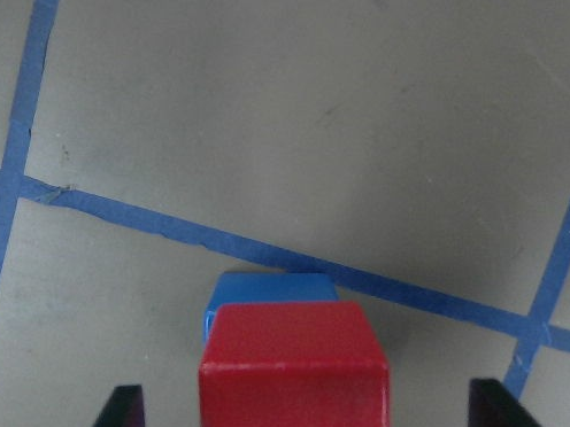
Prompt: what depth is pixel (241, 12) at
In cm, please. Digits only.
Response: 21.6

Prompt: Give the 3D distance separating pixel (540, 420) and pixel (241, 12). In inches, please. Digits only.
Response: 8.8

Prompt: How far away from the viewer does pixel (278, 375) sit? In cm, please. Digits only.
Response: 14.0

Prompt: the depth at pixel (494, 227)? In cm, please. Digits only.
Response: 23.2

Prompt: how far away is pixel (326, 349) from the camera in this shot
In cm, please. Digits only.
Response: 14.9

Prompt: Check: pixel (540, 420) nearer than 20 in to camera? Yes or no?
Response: yes

